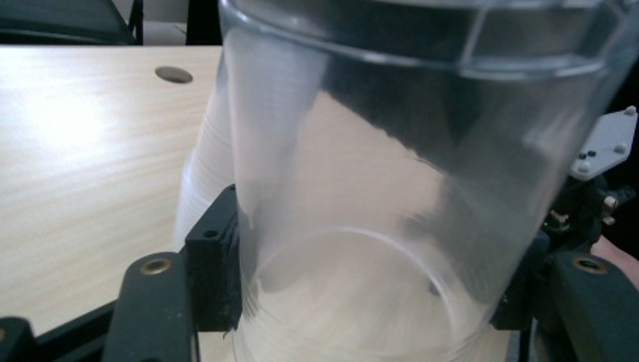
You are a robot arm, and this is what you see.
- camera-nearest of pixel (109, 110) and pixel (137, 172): pixel (137, 172)
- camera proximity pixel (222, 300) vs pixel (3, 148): pixel (222, 300)
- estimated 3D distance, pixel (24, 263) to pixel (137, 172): 11.2 cm
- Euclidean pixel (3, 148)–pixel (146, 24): 190.0 cm
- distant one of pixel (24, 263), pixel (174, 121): pixel (174, 121)
